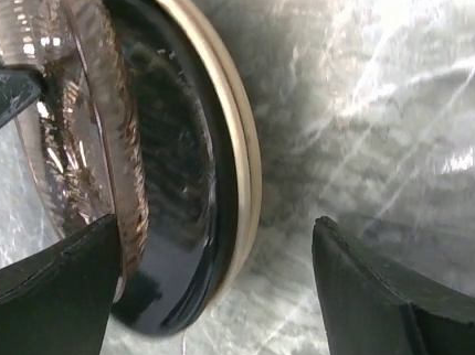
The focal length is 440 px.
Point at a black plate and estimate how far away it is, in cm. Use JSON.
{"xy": [186, 141], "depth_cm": 14.3}
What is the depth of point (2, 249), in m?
0.487
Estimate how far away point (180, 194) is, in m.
0.154
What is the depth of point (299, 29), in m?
0.142
